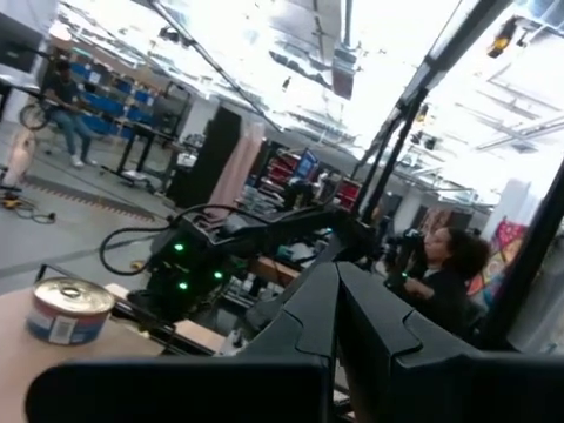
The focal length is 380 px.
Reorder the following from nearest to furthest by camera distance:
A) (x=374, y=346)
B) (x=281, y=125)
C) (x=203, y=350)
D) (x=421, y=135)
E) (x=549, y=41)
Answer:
(x=374, y=346), (x=203, y=350), (x=549, y=41), (x=421, y=135), (x=281, y=125)

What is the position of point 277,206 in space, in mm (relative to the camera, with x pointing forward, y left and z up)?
(2624, 25, 35)

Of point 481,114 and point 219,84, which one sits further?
point 219,84

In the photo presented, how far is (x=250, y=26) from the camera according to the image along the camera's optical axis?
16.279 ft

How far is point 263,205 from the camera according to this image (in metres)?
2.62

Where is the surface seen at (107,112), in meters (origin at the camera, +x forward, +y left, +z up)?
(5.199, 2.320, 1.323)

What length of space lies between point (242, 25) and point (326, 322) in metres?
5.51

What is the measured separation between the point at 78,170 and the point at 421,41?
4.57m

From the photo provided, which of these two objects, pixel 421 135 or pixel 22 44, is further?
pixel 421 135

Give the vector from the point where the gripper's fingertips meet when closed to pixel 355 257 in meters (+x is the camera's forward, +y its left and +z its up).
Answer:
(0.626, -0.127, -0.071)

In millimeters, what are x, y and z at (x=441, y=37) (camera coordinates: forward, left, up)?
(2403, -1033, 1131)

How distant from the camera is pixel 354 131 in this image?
4.91 m

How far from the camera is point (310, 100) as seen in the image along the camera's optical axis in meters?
4.99

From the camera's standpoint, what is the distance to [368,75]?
462.6 cm

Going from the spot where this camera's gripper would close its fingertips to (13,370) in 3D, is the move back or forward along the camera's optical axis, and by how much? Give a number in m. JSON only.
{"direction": "forward", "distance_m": 0.261}

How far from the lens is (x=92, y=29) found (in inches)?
198.05

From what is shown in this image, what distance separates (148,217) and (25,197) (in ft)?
4.17

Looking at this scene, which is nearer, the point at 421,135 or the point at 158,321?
the point at 158,321

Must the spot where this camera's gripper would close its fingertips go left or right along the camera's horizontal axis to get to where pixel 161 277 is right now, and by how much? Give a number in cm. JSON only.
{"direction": "left", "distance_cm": 20.4}

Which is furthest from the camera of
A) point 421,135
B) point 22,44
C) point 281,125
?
point 281,125

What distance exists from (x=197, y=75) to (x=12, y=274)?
11.972 ft

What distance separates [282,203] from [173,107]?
11.045 feet

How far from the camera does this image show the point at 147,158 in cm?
543.0

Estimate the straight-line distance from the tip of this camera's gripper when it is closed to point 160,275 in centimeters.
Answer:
54.3

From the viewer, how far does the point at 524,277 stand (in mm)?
621

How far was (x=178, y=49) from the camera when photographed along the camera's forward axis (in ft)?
17.05

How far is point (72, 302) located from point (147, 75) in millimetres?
5411
